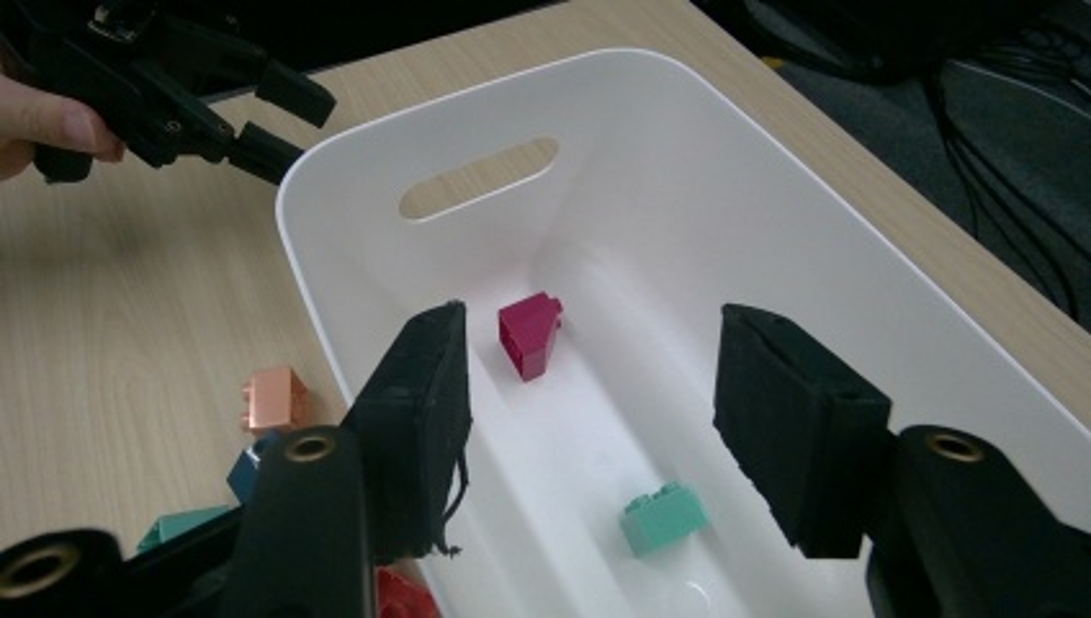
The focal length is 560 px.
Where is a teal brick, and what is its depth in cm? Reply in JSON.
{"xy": [665, 516], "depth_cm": 25.2}
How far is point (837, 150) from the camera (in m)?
0.443
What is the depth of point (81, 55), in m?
0.231
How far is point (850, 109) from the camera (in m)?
1.475
